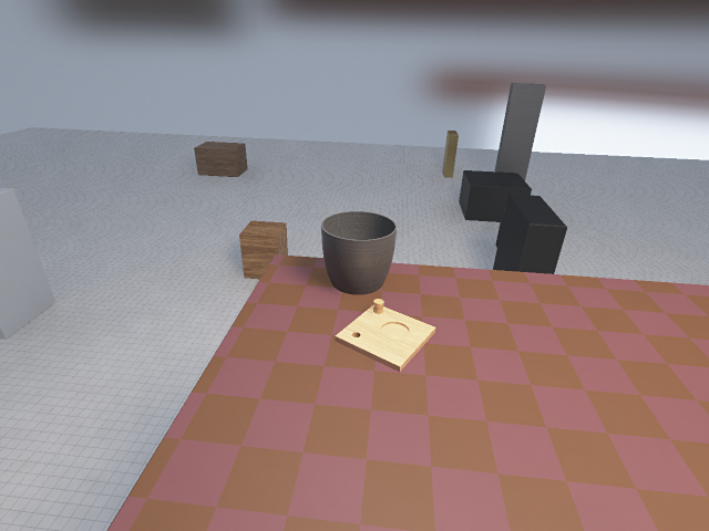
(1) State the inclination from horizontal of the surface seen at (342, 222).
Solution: 89°
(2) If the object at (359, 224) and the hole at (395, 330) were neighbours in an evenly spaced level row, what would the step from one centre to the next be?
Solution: 5.5 in
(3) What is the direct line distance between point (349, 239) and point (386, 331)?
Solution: 5.0 in
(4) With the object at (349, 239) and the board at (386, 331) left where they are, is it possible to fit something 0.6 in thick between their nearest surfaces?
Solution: yes
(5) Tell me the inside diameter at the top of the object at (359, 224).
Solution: 4.0 in
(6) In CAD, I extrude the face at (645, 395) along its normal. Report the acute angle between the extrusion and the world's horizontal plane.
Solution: 90°
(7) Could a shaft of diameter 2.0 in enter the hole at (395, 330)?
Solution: no
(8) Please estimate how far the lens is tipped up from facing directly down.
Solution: 62°
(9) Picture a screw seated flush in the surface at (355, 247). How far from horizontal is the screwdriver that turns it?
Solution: 1°
